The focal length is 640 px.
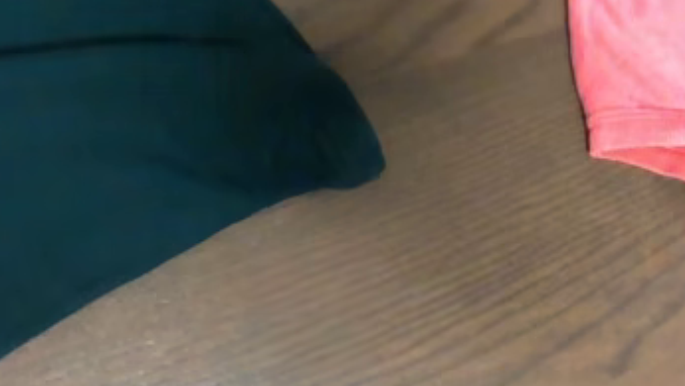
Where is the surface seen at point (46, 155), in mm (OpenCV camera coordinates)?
(-140, -18, 312)

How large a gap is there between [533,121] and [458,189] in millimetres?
55

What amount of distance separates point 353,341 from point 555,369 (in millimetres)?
99

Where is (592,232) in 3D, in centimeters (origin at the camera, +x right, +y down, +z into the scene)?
(12.7, 2.0, 31.9)

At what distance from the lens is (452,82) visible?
1.094 ft

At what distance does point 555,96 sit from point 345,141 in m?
0.114

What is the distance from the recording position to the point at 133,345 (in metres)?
0.294

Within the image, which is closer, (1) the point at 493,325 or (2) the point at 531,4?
(1) the point at 493,325

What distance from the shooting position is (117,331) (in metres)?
0.295

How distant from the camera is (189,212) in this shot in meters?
0.310

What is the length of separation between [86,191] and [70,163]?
1.6 centimetres

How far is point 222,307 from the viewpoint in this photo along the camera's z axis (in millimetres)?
300

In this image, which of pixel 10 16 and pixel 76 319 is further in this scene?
pixel 10 16

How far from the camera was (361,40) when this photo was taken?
33.6 centimetres

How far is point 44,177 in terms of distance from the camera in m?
0.310

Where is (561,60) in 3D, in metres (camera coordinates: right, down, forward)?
(0.117, -0.071, 0.341)

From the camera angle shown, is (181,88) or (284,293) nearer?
(284,293)

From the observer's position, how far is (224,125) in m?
0.321

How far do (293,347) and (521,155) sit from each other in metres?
0.149

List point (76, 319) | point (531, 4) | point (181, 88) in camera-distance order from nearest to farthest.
point (76, 319)
point (181, 88)
point (531, 4)

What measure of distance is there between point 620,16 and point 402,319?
0.198 meters

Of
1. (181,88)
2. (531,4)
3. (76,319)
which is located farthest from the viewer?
(531,4)

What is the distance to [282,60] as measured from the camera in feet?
1.086
